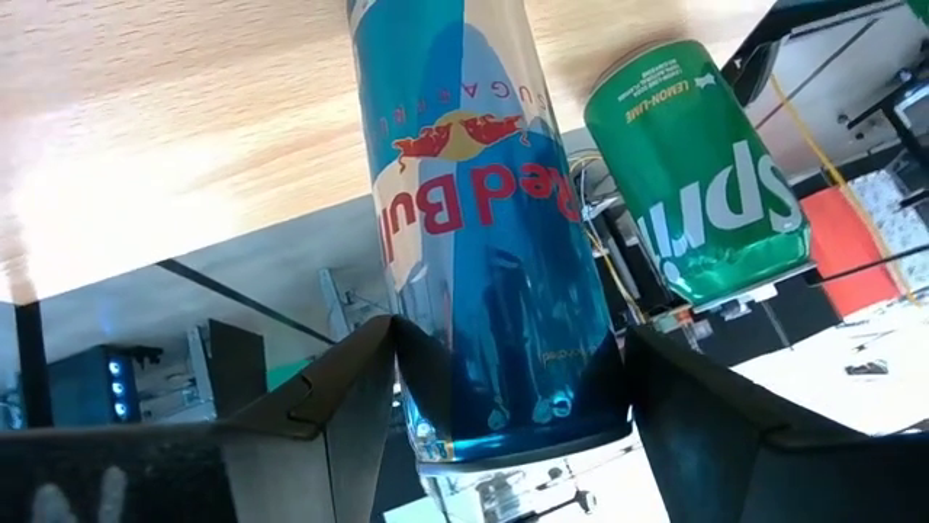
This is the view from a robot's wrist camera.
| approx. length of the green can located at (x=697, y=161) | 11.5 centimetres. |
